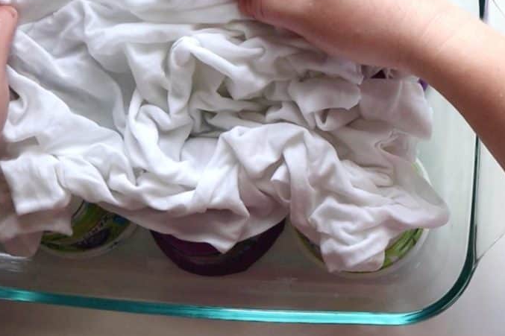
the wrinkled white fabric camera range ... 47.1 cm
